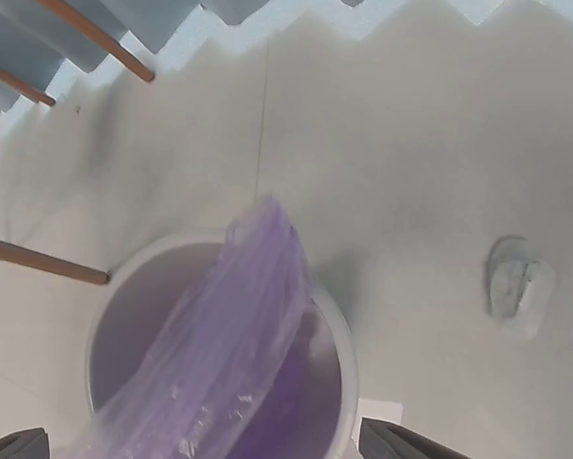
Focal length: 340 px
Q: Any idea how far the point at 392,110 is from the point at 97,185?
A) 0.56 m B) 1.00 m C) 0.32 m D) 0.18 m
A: A
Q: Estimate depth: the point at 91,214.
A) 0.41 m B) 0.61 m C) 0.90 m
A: B
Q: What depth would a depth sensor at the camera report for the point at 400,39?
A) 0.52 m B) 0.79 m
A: A
